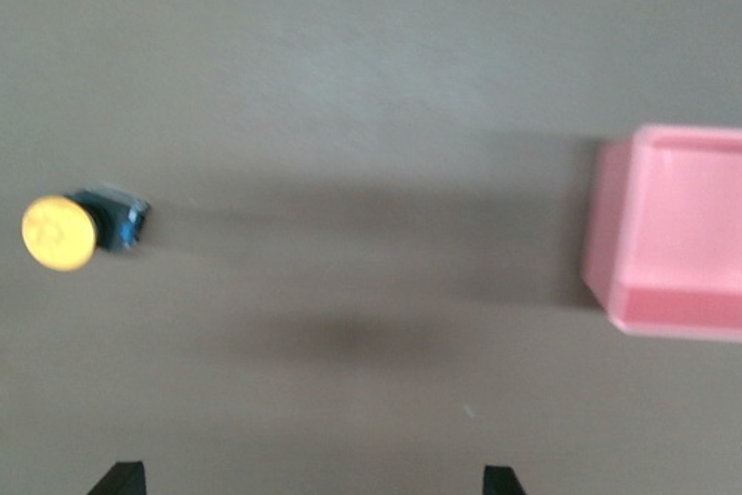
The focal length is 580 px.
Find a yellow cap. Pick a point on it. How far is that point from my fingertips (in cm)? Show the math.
Where the fingertips would meet: at (320, 480), depth ≈ 16.4 cm
Yellow cap: at (59, 233), depth ≈ 30.2 cm
Ahead = object depth - fingertip depth = 30.2 - 16.4 = 13.8 cm
Right of the fingertips ≈ -14.7 cm
Down from the fingertips ≈ -8.0 cm
Total distance = √(ahead² + right² + down²) = √(13.8² + (-14.7)² + (-8.0)²) = 21.7 cm
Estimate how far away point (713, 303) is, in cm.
35.4
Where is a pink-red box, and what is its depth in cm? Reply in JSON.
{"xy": [707, 243], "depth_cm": 36.9}
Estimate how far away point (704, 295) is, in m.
0.368
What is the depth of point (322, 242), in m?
0.379
